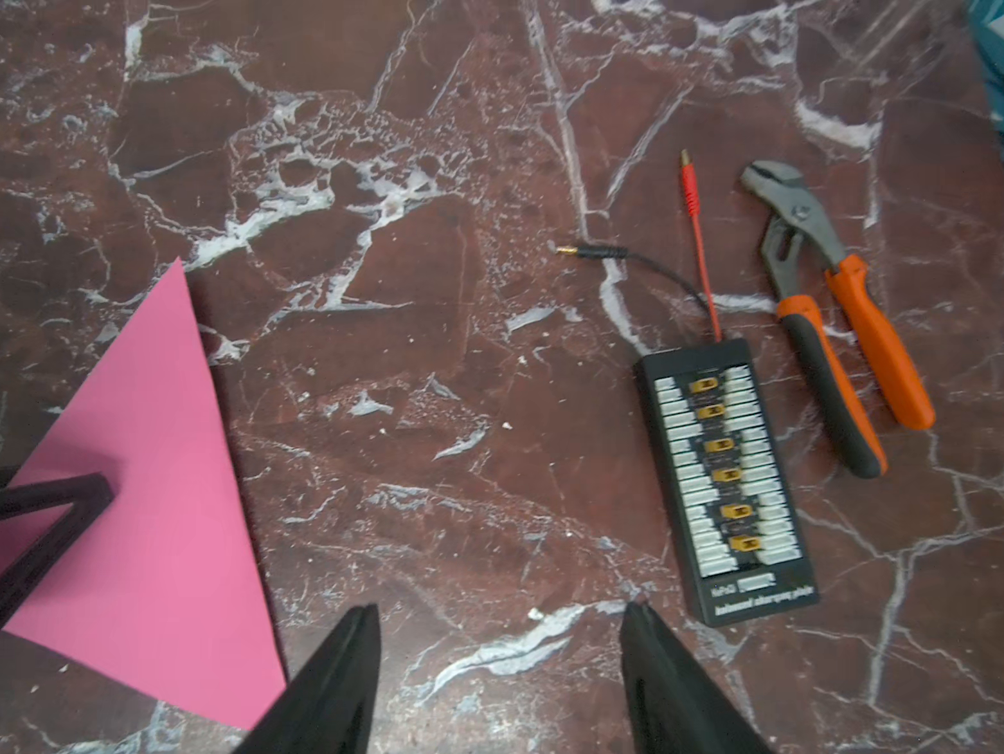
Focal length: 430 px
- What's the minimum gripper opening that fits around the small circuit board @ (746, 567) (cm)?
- Around 7.0 cm, I'd say.
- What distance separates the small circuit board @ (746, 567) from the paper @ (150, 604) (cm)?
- Roughly 32.9 cm.
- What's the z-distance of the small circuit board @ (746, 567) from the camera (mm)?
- Approximately 240 mm.
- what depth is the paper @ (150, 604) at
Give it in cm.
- Roughly 23.7 cm from the viewpoint.
